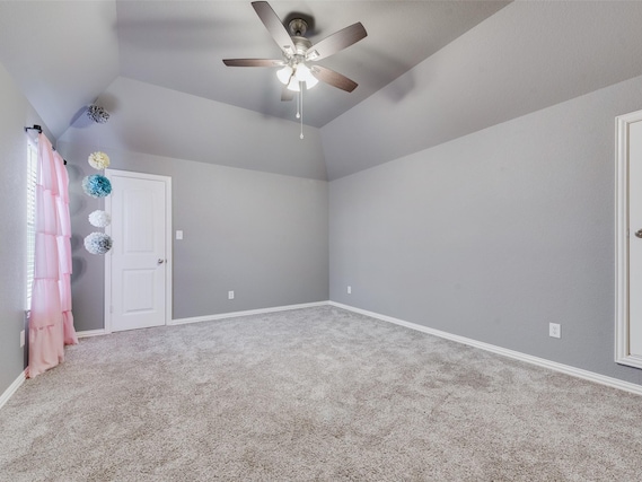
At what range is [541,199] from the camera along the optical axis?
2783mm

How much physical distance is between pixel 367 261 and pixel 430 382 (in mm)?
2449

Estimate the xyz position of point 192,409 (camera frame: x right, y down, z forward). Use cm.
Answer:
(-86, 112, 197)

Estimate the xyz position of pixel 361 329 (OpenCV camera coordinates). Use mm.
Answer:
(527, 1153, 3912)

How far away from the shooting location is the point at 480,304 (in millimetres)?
3242

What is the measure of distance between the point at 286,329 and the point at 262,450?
7.65ft

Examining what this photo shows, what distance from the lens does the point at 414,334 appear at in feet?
12.1

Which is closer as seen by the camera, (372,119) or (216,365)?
(216,365)

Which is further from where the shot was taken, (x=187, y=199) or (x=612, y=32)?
(x=187, y=199)

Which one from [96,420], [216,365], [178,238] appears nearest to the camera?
[96,420]

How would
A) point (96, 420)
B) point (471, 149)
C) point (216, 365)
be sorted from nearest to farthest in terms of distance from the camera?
1. point (96, 420)
2. point (216, 365)
3. point (471, 149)

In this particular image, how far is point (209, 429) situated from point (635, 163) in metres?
3.48

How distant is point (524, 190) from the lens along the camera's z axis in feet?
9.51

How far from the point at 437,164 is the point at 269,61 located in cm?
233

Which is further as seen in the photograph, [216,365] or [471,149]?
[471,149]

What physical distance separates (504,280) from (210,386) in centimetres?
291

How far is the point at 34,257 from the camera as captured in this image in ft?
8.11

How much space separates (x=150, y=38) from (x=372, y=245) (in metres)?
3.56

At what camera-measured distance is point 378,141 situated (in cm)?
412

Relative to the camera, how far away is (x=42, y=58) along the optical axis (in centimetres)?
213

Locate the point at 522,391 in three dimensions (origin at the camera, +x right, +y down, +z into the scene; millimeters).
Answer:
(1509, 1124, 2260)

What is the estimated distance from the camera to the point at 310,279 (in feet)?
17.5

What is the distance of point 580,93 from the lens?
2505mm
